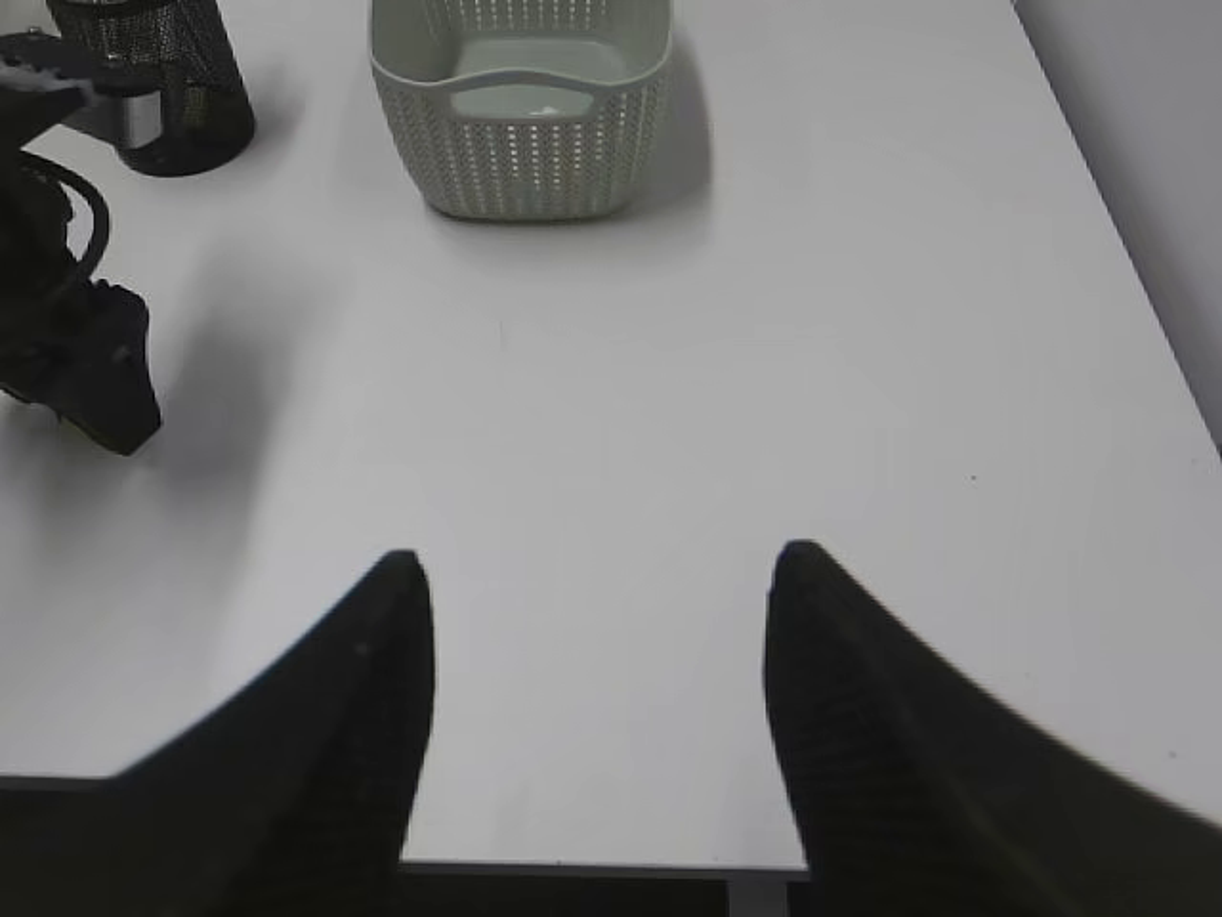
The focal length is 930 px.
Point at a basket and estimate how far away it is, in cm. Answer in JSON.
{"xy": [566, 125], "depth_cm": 43.2}
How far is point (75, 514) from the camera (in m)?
0.378
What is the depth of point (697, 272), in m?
0.467
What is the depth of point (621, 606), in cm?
35.4
